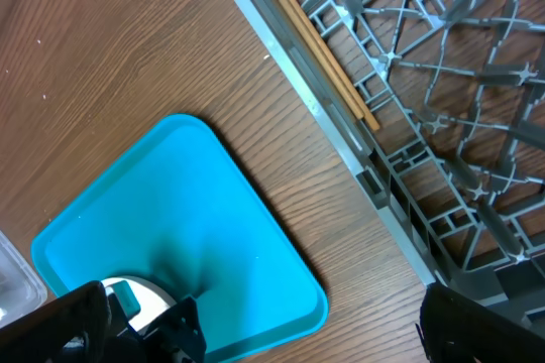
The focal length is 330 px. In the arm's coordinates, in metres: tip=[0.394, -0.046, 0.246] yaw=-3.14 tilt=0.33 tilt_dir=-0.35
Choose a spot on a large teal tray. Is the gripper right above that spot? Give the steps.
Large teal tray: at (169, 223)
Where the gripper would land: (344, 140)
Gap right in the image ≈ -0.213 m
Gap up in the image ≈ -0.124 m
Image right, in the arm's axes = (cos(yaw), sin(yaw)) = (cos(-3.14), sin(-3.14)) = (-1.000, -0.002)
Image up, in the arm's axes = (-sin(yaw), cos(yaw)) = (0.002, -1.000)
Move = gap right × image right + gap up × image up = -0.213 × (-1.000, -0.002) + (-0.124) × (0.002, -1.000) = (0.213, 0.124) m
New position = tip + move = (0.394, -0.046) + (0.213, 0.124) = (0.607, 0.078) m
Length of the move = √(0.213² + 0.124²) = 0.246 m
Lined up (within 0.02 m)? 0.246 ≥ 0.02, so no
